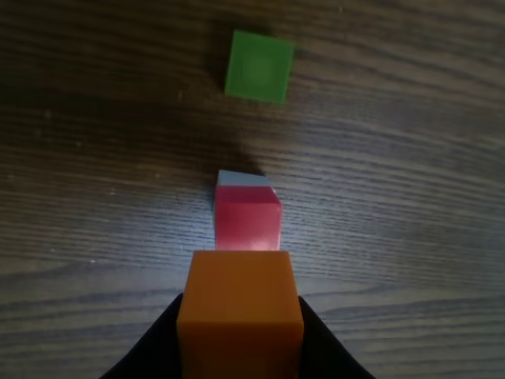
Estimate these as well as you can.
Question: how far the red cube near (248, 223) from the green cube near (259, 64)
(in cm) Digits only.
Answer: 6.7

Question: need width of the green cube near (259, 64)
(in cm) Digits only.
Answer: 2.6

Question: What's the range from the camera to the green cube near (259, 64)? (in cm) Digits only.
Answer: 14.3

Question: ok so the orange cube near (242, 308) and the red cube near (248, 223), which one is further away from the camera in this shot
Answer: red cube

